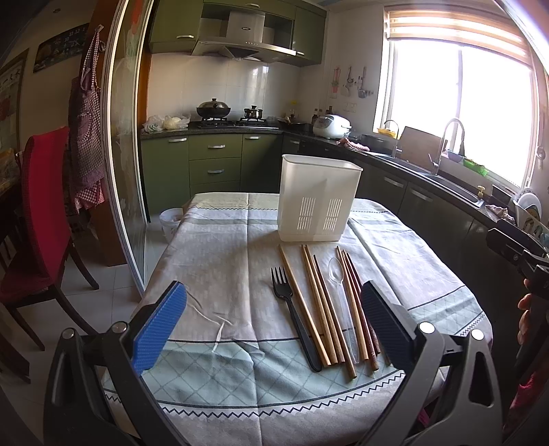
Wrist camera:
**Question:** From where this photo was taken, how far away is the spot at pixel <134, 116>?
**Answer:** About 111.1cm

**Question:** I'd like the distance from the camera to the spot at pixel <225, 151>.
**Answer:** About 170.0cm

**Question:** The spot at pixel <351, 297> closer than the spot at pixel <399, 178>? Yes or no?
**Answer:** Yes

**Question:** Please estimate how far the spot at pixel <225, 151> lies from the spot at pixel <351, 297>.
**Answer:** About 167.4cm

**Question:** Find which of the spot at pixel <339, 56> and the spot at pixel <263, 364> lies farther from the camera.
**Answer:** The spot at pixel <339, 56>

**Question:** Kindly provide the distance between the spot at pixel <263, 364> and the spot at pixel <339, 56>.
**Answer:** About 247.6cm

**Question:** What's the distance from my viewpoint to the spot at pixel <192, 390>?
**Answer:** About 15.4cm

